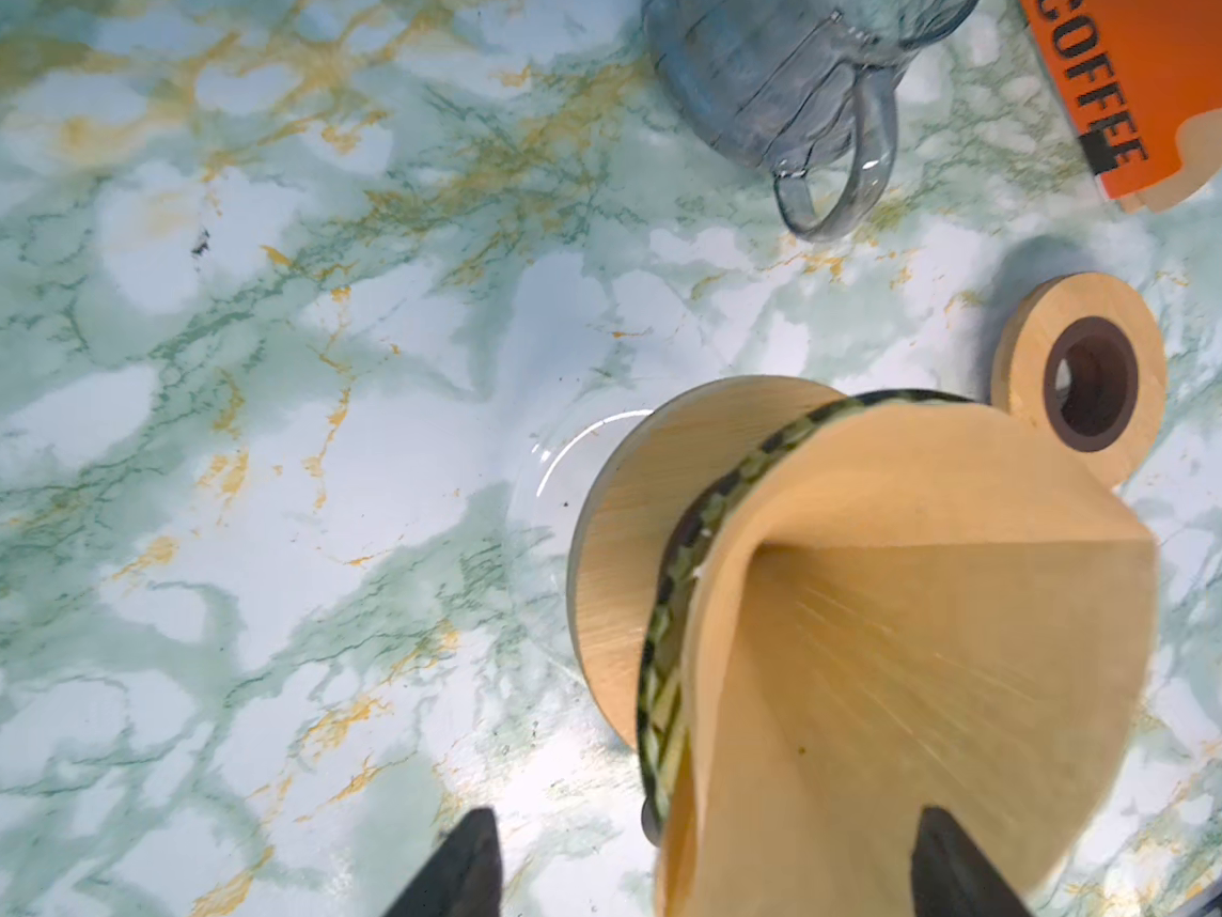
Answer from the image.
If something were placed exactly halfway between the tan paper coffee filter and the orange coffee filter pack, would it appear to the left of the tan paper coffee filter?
no
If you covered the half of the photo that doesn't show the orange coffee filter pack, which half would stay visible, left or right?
right
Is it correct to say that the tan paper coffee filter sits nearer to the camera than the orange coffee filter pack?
yes
